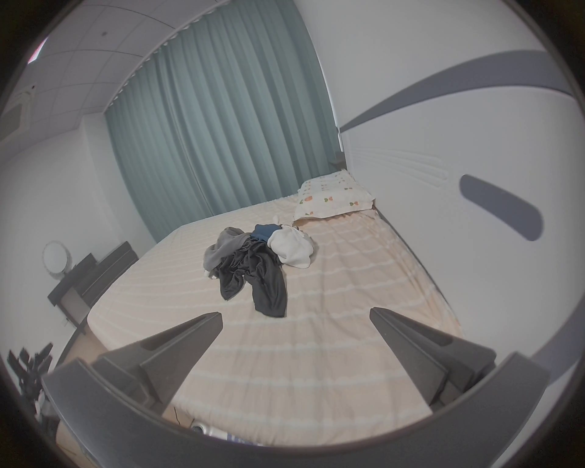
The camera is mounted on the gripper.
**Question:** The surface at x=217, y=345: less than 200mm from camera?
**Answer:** no

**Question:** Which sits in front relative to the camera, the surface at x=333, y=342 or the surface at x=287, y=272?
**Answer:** the surface at x=333, y=342

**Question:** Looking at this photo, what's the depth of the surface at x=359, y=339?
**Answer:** 278mm

